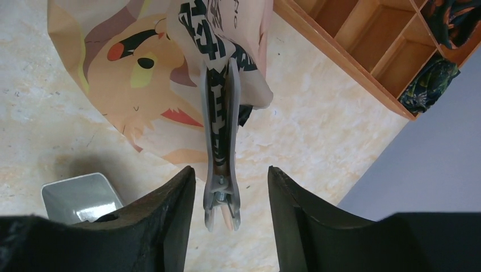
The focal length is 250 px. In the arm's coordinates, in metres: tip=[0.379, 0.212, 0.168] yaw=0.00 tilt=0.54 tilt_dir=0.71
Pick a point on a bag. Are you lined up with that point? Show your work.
Bag: at (134, 45)
Spot straight below the gripper: (179, 93)
Error right in the image ≈ -0.040 m
Error up in the image ≈ 0.067 m
Image right, in the arm's axes = (cos(yaw), sin(yaw)) = (cos(0.00), sin(0.00)) = (1.000, 0.000)
Image up, in the arm's axes = (-sin(yaw), cos(yaw)) = (0.000, 1.000)
Move = error right · image right + error up · image up = -0.040 · (1.000, 0.000) + 0.067 · (0.000, 1.000) = (-0.040, 0.067) m
Goal = tip + move = (0.379, 0.212) + (-0.040, 0.067) = (0.339, 0.279) m
Length of the move = √((-0.040)² + 0.067²) = 0.078 m
Lined up (within 0.02 m)? 0.078 ≥ 0.02, so no
